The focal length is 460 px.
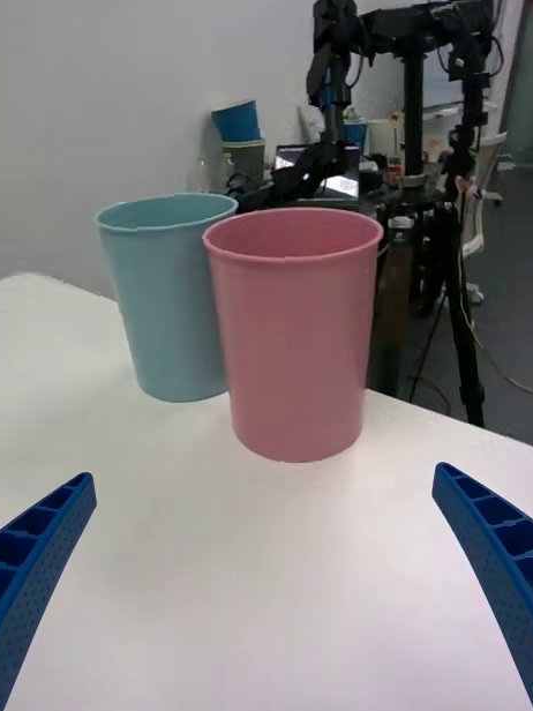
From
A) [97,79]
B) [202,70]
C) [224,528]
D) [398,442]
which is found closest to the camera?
[224,528]

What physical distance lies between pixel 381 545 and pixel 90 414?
1.217 ft

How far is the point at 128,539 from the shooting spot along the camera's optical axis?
39.9 centimetres

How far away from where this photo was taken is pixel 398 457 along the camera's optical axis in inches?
18.50

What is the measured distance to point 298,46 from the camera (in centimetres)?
230.1

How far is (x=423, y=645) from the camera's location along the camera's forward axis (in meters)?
0.313

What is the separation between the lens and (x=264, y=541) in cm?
39.2

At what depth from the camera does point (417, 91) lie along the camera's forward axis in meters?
0.749

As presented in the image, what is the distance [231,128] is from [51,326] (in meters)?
1.505

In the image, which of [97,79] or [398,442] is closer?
[398,442]

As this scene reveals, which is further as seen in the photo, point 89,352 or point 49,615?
point 89,352

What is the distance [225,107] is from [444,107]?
6.931 ft

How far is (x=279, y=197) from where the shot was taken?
0.723m

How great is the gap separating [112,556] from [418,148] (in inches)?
30.79

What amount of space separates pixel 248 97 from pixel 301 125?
0.473 meters

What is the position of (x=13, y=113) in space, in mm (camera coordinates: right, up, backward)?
(-772, 738, -1354)

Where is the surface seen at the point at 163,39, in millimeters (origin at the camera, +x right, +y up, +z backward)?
(-390, 1193, -1682)

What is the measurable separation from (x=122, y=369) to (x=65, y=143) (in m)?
1.228

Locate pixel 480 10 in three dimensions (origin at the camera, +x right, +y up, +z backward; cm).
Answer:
(33.5, 54.0, -70.3)

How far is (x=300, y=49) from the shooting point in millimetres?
2323

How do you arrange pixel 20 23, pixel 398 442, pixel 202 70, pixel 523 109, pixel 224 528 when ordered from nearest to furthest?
pixel 224 528, pixel 398 442, pixel 20 23, pixel 202 70, pixel 523 109

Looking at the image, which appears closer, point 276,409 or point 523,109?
point 276,409

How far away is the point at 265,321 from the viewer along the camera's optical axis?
1.272 ft
